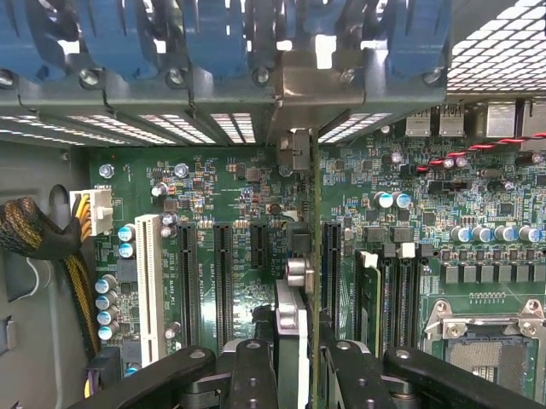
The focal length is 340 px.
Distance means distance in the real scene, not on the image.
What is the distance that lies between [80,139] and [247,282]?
112 mm

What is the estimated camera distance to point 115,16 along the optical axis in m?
0.063

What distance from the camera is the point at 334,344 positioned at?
4.20 inches

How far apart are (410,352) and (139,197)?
15.5 centimetres

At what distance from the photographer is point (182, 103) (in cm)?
8.2

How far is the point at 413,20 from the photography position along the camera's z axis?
65 millimetres

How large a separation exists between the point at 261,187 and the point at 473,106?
0.386 feet

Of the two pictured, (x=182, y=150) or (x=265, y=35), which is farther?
(x=182, y=150)

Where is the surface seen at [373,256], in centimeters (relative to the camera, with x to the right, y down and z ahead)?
(5.3, 2.5, 17.6)

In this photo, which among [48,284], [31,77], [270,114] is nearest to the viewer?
[31,77]

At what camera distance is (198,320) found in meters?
0.195

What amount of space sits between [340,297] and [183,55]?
0.524ft

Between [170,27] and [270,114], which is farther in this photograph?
[270,114]

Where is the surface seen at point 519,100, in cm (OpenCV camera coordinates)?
(12.1, -5.3, 16.2)

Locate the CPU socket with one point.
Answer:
(491, 341)

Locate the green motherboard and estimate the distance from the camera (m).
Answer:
(213,187), 0.190 m

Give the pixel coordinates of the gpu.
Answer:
(299, 286)

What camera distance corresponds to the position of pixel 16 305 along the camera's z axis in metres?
0.142

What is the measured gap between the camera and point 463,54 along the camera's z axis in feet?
0.349

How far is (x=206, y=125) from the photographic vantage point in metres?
0.113
